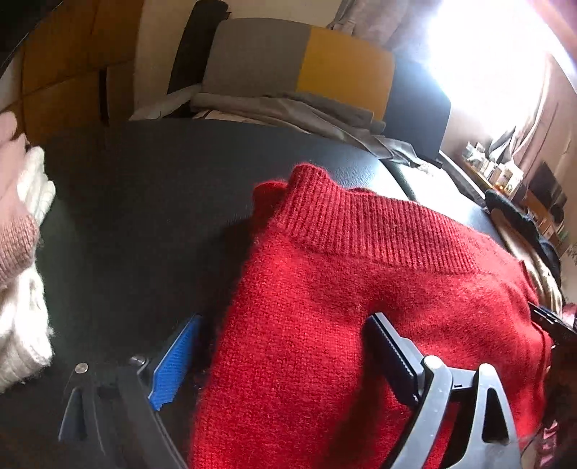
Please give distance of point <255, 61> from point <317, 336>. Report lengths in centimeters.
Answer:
Somewhere around 94.7 centimeters.
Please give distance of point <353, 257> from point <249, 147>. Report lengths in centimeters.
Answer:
Somewhere around 23.8 centimeters.
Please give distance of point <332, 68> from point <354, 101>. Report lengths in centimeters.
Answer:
Somewhere around 16.8 centimeters.
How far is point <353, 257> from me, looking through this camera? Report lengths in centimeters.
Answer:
Estimated at 12.5 centimeters.
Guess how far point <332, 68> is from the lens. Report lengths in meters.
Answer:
Approximately 0.644 meters.
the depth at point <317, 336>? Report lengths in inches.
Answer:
The depth is 3.7 inches.
